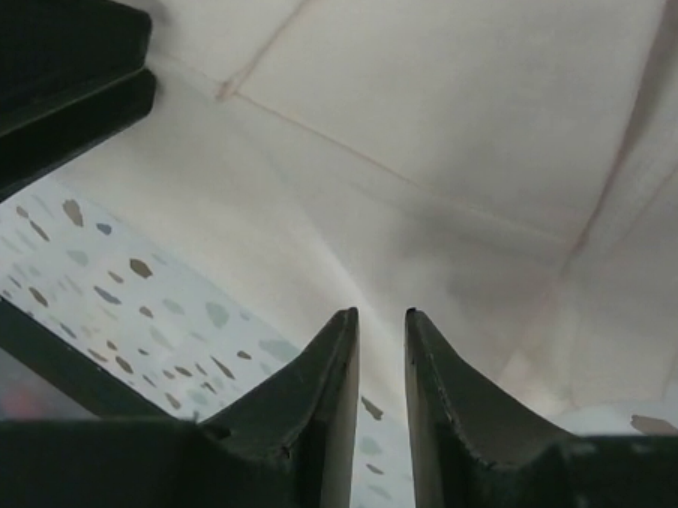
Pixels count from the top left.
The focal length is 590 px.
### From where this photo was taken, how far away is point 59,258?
33.3 centimeters, roughly.

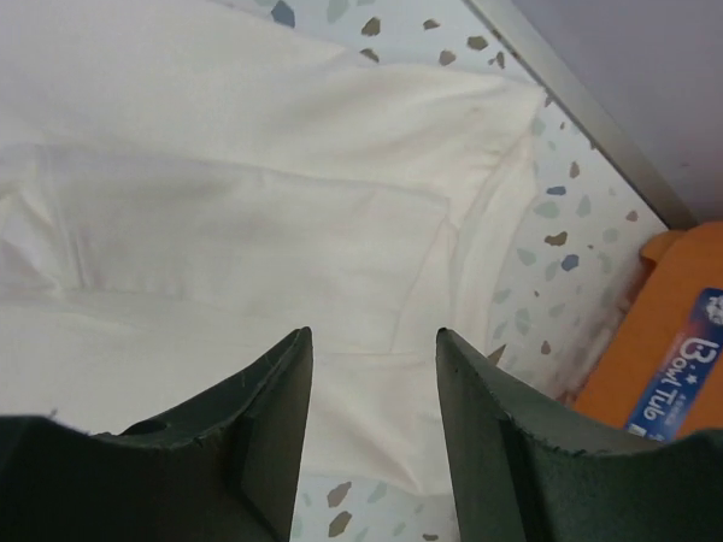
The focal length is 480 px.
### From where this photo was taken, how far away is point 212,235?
25.9 centimeters, roughly.

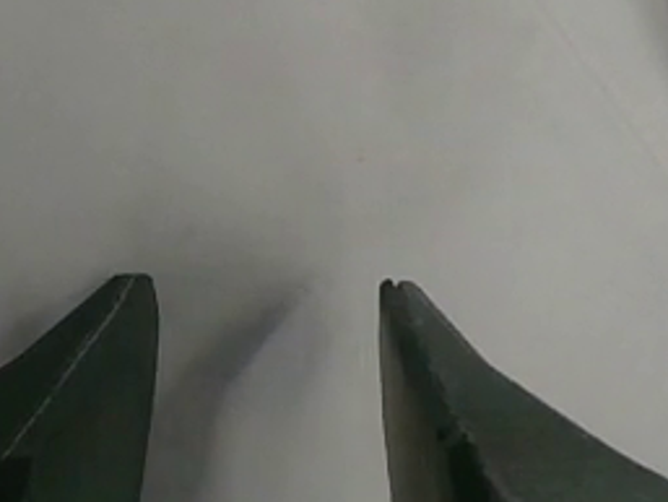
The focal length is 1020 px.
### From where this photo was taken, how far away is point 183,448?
17.2 centimeters, roughly.

